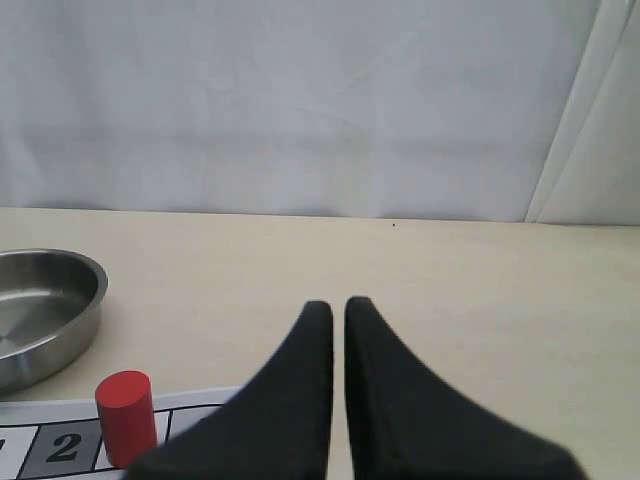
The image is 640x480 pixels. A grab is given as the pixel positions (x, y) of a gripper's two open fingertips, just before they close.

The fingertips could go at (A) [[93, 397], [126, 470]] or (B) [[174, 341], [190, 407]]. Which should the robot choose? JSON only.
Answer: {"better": "A", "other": "misses"}

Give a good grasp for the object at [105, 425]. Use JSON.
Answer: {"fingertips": [[82, 435], [170, 411]]}

